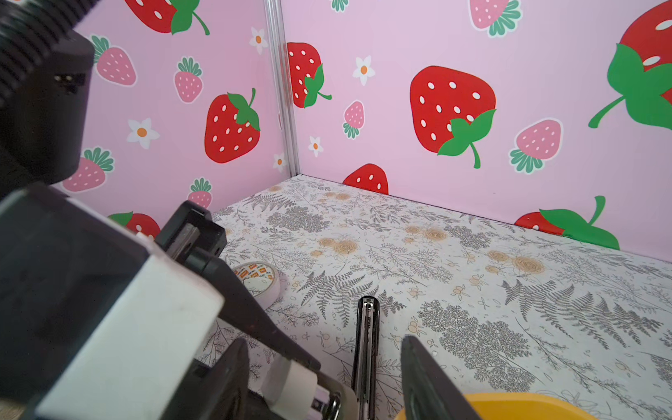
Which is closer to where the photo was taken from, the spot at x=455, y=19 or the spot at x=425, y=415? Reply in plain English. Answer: The spot at x=425, y=415 is nearer the lens.
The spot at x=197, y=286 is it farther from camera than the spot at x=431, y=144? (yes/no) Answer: No
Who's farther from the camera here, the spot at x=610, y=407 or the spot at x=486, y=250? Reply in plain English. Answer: It's the spot at x=486, y=250.
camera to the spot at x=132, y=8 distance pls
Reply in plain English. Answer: Its depth is about 20.7 inches.
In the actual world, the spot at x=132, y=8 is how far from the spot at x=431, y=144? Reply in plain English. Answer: Roughly 27.0 inches.
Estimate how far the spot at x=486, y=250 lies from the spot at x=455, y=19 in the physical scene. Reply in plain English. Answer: About 16.1 inches, straight-line.
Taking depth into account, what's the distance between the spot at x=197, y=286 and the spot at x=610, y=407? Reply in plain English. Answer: It comes to 15.0 inches.
